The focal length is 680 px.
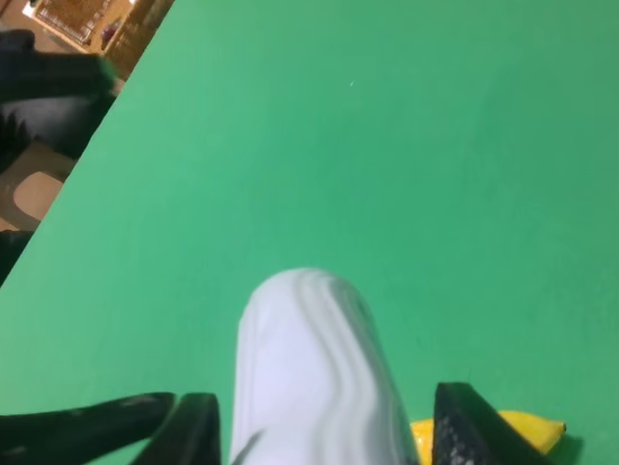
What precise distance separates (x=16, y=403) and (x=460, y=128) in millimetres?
426

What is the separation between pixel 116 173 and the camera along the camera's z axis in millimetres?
624

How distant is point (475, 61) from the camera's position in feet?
1.363

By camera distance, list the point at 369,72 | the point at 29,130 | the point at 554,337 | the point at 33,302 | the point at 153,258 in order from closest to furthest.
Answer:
the point at 554,337 → the point at 369,72 → the point at 153,258 → the point at 33,302 → the point at 29,130

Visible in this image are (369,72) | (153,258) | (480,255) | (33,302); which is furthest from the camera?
(33,302)

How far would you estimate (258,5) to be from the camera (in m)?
0.594

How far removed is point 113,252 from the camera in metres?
0.574

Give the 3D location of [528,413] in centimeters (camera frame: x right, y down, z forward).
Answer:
(9.8, 8.1, 30.6)

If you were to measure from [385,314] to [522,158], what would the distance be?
11.2 centimetres

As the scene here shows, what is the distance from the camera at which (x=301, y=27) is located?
0.542m

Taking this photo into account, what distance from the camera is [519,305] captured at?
33.2 centimetres

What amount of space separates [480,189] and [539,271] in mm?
62

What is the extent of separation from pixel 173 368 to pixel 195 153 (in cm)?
18.5

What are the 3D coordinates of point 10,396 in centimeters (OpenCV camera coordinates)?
(-25.4, 14.0, 57.8)

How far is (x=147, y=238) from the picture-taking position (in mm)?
552

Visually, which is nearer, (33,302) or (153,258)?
(153,258)

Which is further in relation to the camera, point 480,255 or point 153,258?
point 153,258

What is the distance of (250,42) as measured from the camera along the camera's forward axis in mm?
579

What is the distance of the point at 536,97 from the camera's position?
37.7 cm

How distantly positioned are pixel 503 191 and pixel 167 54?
0.409m

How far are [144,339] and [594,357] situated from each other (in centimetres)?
31.8

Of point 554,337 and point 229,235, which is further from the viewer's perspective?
point 229,235

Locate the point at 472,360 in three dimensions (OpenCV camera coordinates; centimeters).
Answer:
(8.0, 6.3, 33.5)
